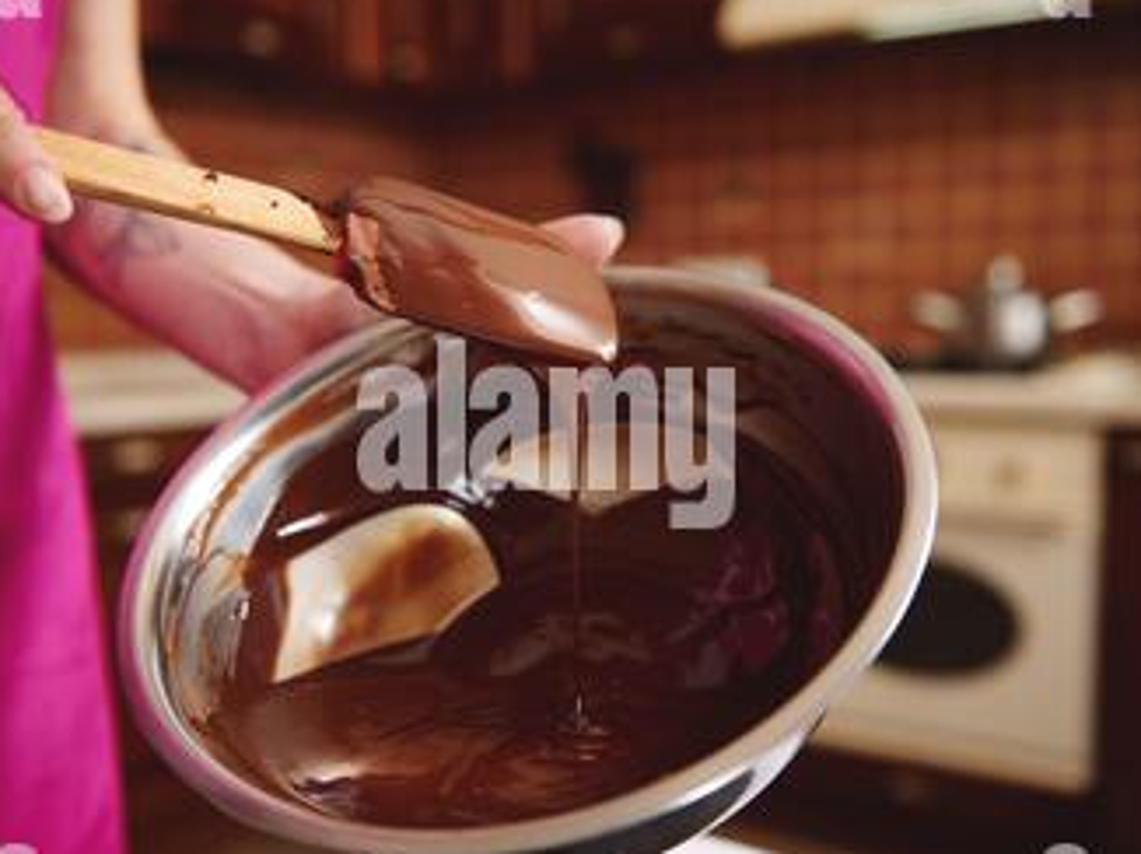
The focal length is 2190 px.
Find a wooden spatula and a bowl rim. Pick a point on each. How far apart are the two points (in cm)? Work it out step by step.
Wooden spatula: pixel (365, 236), depth ≈ 64.7 cm
Bowl rim: pixel (551, 827), depth ≈ 52.0 cm
Difference in the image plane ≈ 16.4 cm
Depth difference = 64.7 - 52.0 = 12.7 cm
Total distance = sqrt(difference in the image plane^2 + depth difference^2) = sqrt(16.4^2 + 12.7^2) = 20.7 cm
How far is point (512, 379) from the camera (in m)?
0.72
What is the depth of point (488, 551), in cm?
72.9
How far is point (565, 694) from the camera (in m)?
0.68
